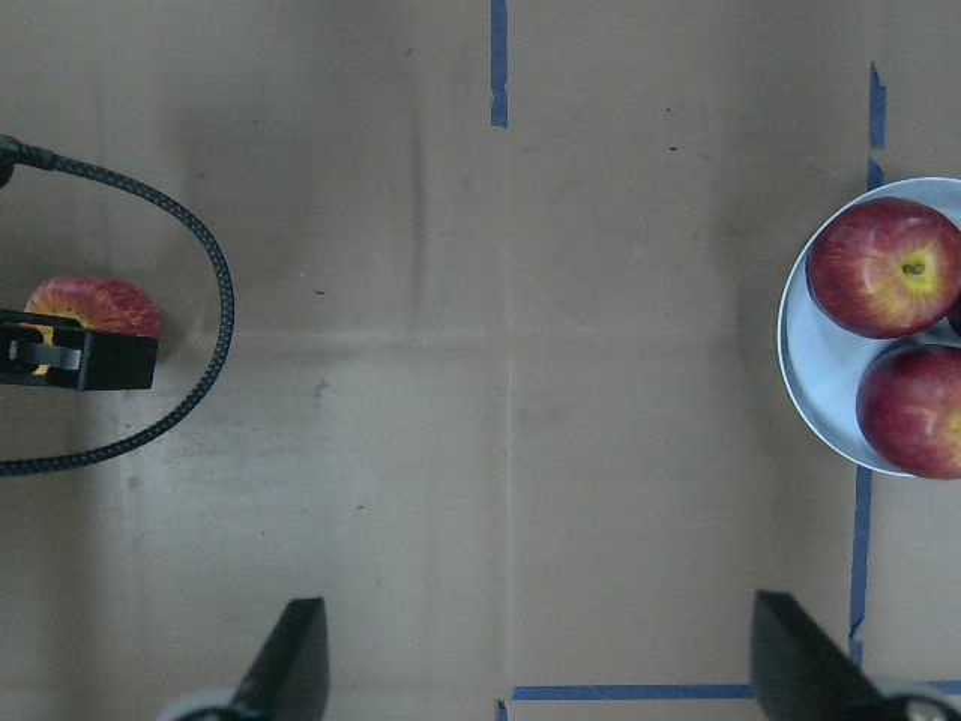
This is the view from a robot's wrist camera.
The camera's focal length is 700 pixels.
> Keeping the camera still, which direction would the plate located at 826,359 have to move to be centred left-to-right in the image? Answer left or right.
left
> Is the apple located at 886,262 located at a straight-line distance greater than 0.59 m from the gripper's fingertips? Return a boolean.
False
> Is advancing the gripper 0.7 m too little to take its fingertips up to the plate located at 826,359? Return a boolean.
False
